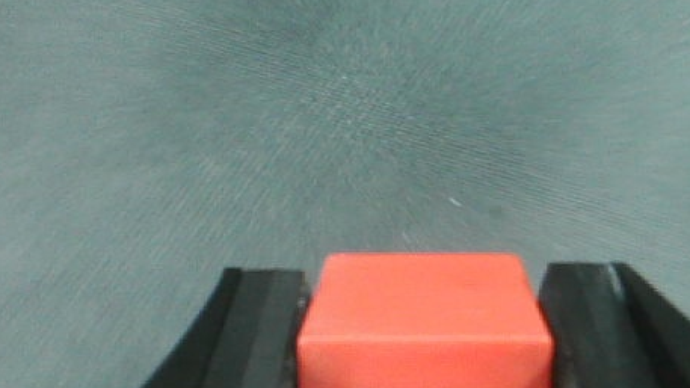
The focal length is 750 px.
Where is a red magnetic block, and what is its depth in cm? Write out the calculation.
Location: (428, 349)
Endpoints: (299, 377), (550, 377)
Apparent size = 550 - 299 = 251 px
True size: about 3.3 cm
Distance from the camera = focal length * true size / apparent size = 750 * 3.3 / 251 = 9.9 cm
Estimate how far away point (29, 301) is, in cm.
23.6
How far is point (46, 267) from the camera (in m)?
0.238
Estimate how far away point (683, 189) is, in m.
0.253
